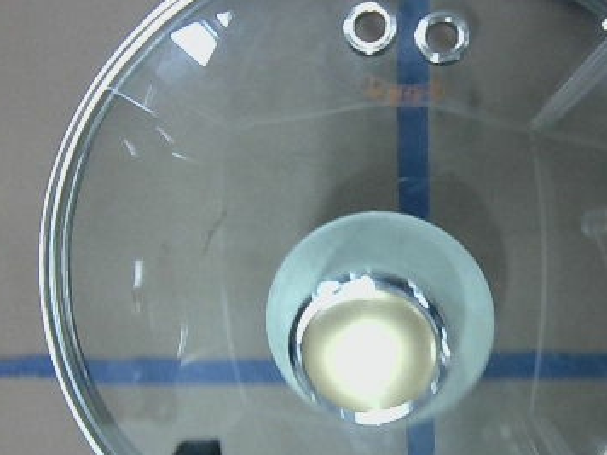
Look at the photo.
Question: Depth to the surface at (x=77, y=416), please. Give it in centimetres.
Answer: 29.9

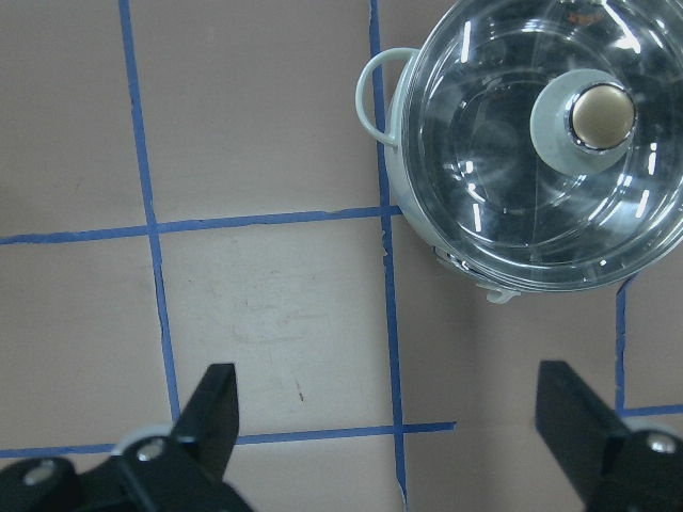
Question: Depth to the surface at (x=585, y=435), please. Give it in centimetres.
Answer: 11.4

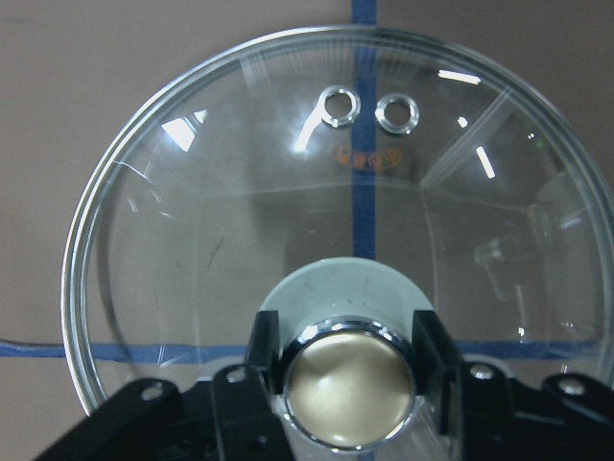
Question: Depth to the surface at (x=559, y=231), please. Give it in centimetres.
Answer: 20.0

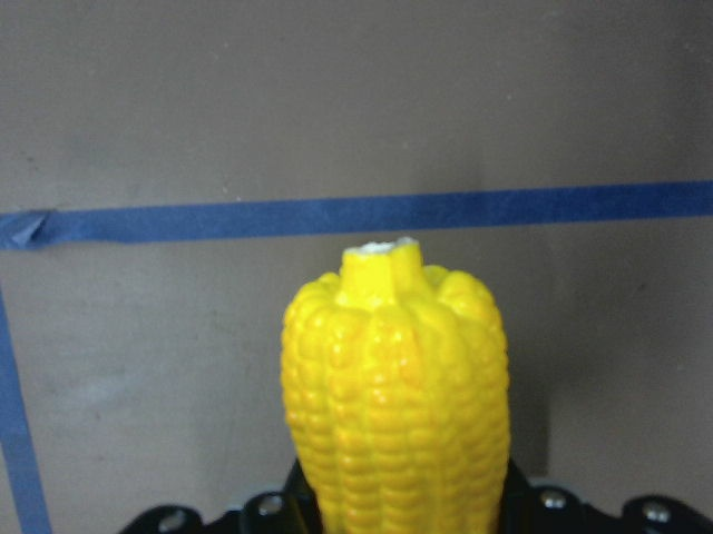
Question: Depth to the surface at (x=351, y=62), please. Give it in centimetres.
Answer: 13.5

